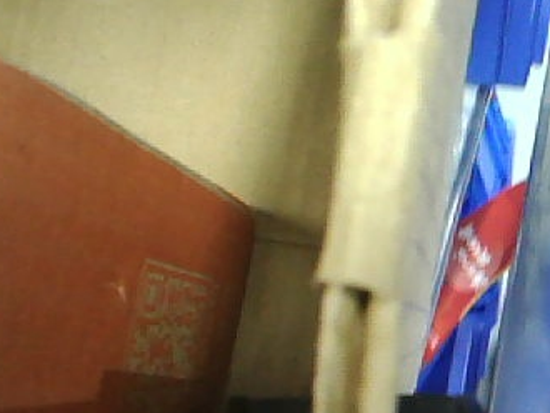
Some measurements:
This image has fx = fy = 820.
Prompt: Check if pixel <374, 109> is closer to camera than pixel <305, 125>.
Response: Yes

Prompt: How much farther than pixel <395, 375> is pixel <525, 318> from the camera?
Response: 15.7 inches

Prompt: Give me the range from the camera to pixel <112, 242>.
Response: 6.1 inches

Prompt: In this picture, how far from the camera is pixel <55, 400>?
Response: 5.6 inches

